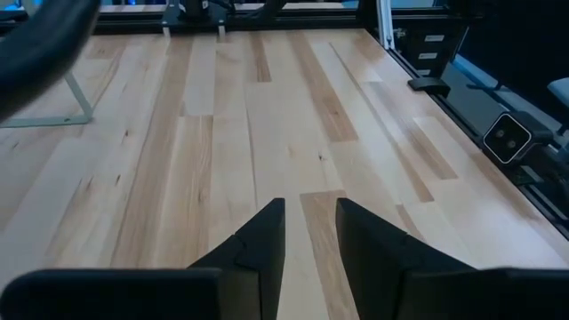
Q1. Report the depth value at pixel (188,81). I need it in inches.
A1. 17.4 in.

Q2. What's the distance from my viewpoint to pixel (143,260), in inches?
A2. That's 9.2 in.

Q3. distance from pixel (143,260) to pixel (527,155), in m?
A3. Roughly 0.383 m in a straight line.

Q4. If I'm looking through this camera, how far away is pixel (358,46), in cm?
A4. Around 56.1 cm.

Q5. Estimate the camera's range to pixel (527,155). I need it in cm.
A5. 29.7 cm or so.

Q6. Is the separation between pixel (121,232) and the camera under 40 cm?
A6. yes

